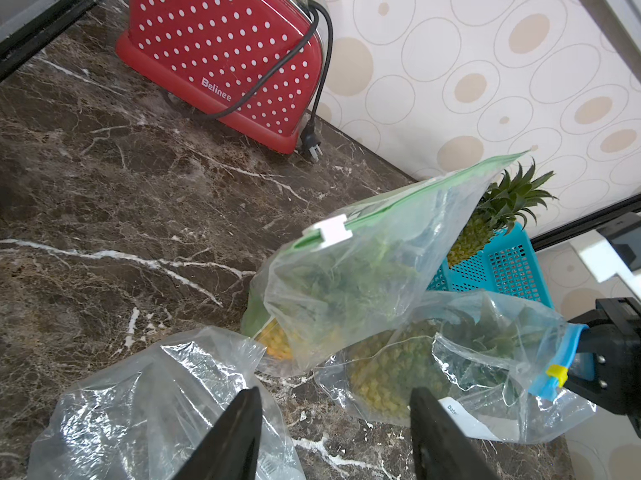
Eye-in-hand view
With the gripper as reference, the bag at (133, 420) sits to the left.
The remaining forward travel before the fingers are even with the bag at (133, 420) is 0.085 meters.
